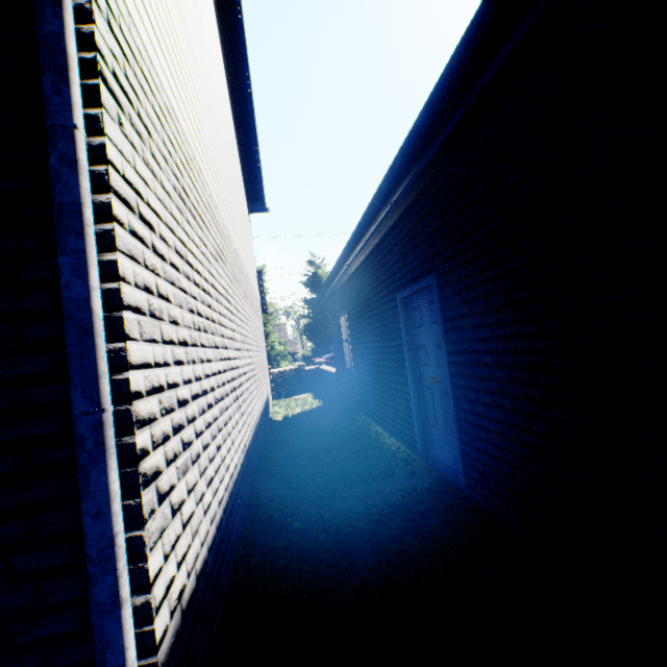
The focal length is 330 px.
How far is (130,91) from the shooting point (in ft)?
5.42

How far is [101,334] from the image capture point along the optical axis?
120 centimetres

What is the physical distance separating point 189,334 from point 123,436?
989 millimetres

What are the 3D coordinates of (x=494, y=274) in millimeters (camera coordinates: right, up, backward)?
(1278, 467, -2646)

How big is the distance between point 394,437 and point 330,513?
277cm

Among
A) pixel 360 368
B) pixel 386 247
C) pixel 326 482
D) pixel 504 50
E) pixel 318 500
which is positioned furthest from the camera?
pixel 360 368

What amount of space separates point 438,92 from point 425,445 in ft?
13.3

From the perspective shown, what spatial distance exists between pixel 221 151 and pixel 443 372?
472cm

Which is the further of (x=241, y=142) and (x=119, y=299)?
(x=241, y=142)

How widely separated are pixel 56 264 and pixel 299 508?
10.6 feet

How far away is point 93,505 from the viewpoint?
1.12 metres

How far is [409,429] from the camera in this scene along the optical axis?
5039 mm

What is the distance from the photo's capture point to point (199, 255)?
9.05ft

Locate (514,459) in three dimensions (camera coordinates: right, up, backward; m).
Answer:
(1.45, -1.01, -2.68)

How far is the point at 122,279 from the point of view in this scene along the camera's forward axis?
1313mm

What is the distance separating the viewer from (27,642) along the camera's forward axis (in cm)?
118

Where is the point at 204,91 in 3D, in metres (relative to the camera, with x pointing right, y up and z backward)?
(-1.63, 3.08, -4.23)

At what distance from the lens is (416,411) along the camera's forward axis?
4676 mm

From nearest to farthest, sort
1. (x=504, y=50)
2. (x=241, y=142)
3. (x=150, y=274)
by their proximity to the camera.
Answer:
1. (x=150, y=274)
2. (x=504, y=50)
3. (x=241, y=142)

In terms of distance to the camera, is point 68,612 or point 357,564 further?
point 357,564

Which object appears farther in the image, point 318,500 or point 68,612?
point 318,500

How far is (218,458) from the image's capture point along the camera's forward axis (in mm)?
2553

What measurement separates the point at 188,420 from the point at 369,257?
473 centimetres
